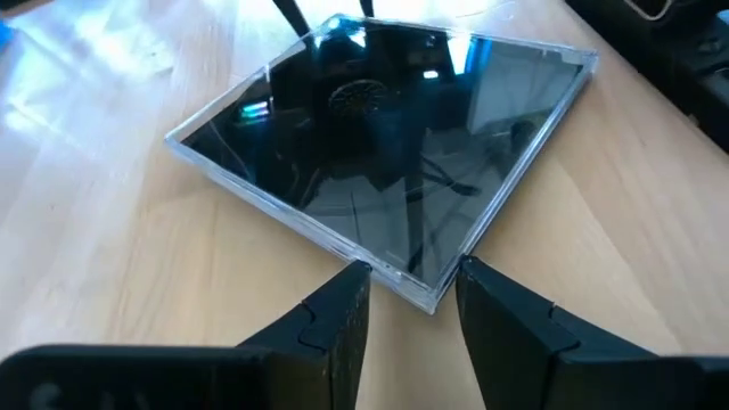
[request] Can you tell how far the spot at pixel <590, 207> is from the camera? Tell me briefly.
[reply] Around 5.3 in.
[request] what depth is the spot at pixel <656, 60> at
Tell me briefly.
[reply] Looks like 6.2 in.
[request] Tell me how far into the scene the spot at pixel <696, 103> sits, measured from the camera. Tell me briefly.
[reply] Somewhere near 5.7 in.
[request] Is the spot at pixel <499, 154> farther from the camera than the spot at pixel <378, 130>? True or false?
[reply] False.
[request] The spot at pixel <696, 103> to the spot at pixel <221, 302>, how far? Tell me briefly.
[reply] Somewhere around 8.1 in.
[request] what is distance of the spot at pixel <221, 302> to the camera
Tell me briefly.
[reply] It's 5.9 in away.
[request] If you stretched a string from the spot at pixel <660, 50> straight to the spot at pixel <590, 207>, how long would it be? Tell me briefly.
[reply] About 3.3 in.
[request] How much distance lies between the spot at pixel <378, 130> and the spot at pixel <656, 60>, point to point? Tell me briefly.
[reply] Looks like 4.9 in.
